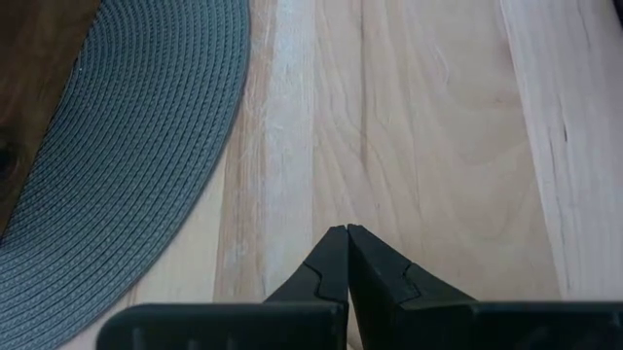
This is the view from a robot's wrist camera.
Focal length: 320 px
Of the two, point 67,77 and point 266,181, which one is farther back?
Point 67,77.

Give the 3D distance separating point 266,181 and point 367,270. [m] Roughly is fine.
Around 0.10 m.

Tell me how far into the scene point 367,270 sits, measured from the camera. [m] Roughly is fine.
Around 0.08 m.

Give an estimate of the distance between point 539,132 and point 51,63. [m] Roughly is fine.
Around 0.29 m.

